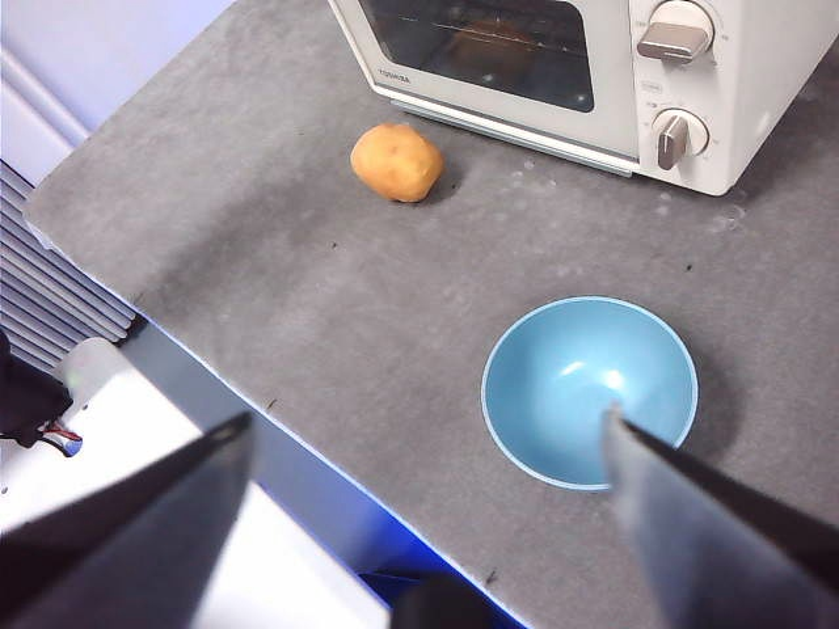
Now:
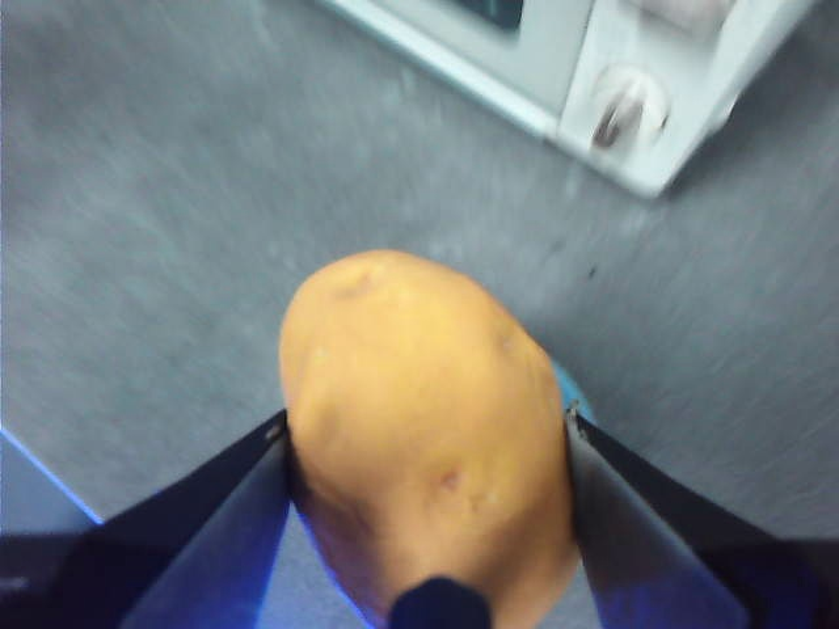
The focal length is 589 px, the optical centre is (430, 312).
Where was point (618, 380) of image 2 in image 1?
[721, 340]
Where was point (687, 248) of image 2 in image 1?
[766, 236]
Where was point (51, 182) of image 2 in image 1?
[304, 275]
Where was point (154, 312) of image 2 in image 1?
[374, 342]
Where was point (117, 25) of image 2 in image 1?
[334, 175]
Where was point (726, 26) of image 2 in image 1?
[718, 68]
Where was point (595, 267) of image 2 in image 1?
[691, 263]
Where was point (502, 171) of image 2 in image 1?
[606, 210]
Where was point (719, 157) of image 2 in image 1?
[783, 167]
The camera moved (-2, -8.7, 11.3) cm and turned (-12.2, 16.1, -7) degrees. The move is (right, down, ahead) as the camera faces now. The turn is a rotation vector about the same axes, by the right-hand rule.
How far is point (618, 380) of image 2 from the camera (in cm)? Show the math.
Match in image 1: (721, 340)
Lens distortion: small
Without the rotation = (721, 340) rotated by (12.2, -16.1, 7) degrees = (539, 239)
Disparity in y = 239 - 380 = -141 px
Pixels from centre = 239 - 312 = -73 px
Depth = (focal length · move down - pixels from centre · move ahead) / disparity = (589 · (-8.7) - (-73) · 11.3) / (-141) = (-5124.3 - (-824.9)) / (-141) = -4299.4 / (-141) = 30.5 cm
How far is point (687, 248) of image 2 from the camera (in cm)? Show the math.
Match in image 1: (766, 236)
Lens distortion: small
Without the rotation = (766, 236) rotated by (12.2, -16.1, 7) degrees = (595, 149)
Disparity in y = 149 - 248 = -99 px
Pixels from centre = 149 - 312 = -163 px
Depth = (focal length · move down - pixels from centre · move ahead) / disparity = (589 · (-8.7) - (-163) · 11.3) / (-99) = (-5124.3 - (-1841.9)) / (-99) = -3282.4 / (-99) = 33.2 cm
